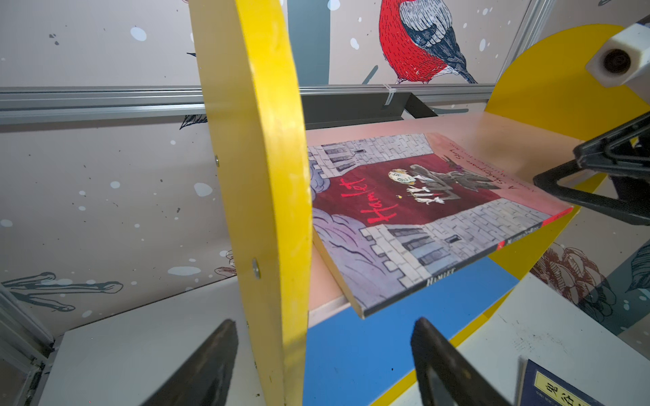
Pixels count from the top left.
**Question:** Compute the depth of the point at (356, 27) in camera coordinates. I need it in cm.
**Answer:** Roughly 45.1 centimetres

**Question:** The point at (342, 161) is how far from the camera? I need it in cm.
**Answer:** Roughly 20.4 centimetres

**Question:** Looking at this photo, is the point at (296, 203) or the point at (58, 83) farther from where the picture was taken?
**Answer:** The point at (58, 83)

